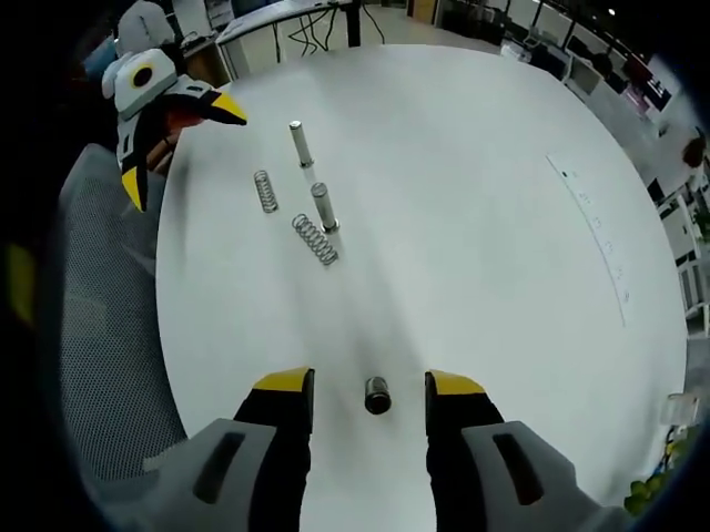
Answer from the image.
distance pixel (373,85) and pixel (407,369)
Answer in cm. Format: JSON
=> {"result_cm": 39.6}
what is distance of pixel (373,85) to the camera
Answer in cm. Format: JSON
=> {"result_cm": 29.3}
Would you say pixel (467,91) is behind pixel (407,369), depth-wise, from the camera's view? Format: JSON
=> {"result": true}
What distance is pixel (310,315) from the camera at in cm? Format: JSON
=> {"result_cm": 18.9}
